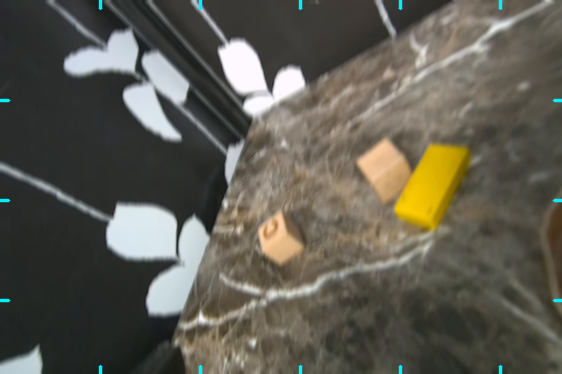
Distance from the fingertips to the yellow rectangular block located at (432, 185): 14.4 cm.
